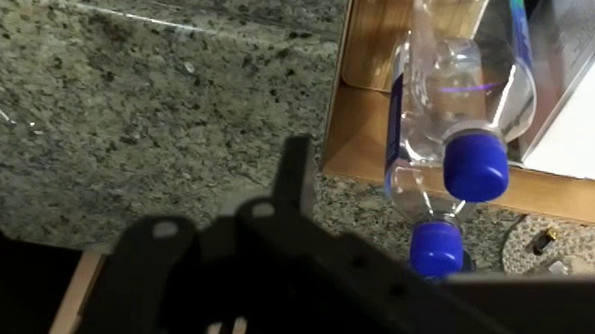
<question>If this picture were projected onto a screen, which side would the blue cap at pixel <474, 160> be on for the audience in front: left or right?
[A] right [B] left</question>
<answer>[A] right</answer>
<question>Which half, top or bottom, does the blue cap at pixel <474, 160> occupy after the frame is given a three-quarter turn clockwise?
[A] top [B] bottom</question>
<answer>[A] top</answer>
